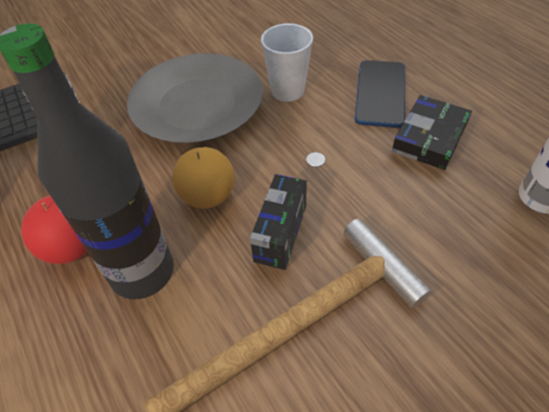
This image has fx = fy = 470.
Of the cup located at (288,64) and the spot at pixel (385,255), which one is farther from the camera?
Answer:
The cup located at (288,64).
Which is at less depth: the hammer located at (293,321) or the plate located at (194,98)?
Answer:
The hammer.
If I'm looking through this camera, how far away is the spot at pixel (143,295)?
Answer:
0.507 m.
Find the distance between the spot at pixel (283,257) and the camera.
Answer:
0.505 m.
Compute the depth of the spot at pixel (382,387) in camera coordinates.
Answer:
0.448 m.
